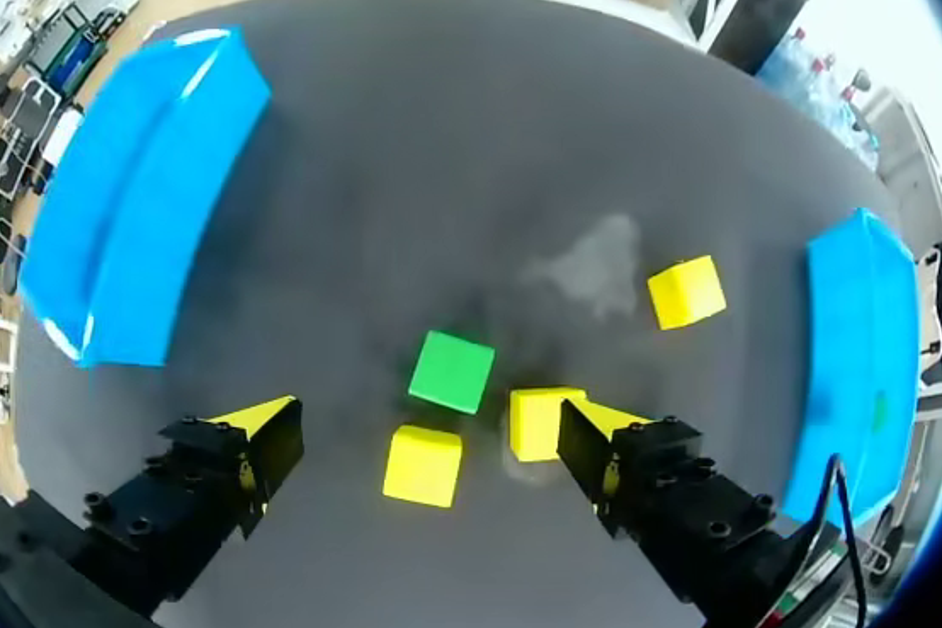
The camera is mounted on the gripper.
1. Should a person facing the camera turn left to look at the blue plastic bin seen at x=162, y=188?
no
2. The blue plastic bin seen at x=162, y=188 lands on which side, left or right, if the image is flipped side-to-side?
right
